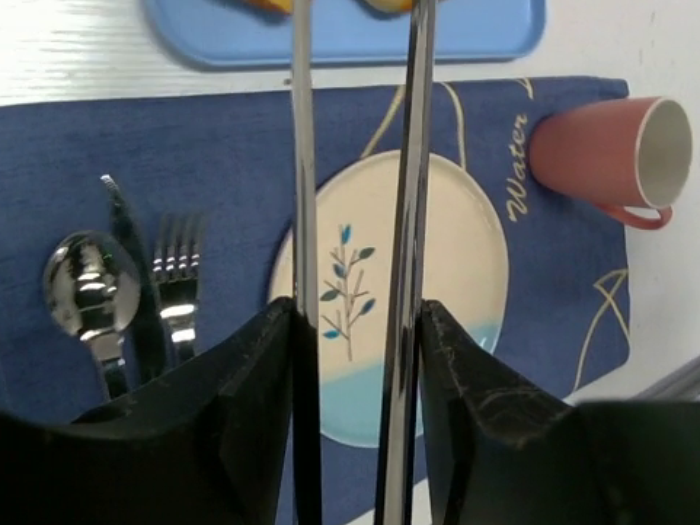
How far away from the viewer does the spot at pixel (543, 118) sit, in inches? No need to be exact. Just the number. 18
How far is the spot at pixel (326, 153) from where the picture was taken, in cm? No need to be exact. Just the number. 36
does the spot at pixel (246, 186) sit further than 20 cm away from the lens yes
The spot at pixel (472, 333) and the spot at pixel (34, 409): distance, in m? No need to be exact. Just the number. 0.30
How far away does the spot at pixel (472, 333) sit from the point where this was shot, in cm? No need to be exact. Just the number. 45
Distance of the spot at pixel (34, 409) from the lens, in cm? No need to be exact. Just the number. 29
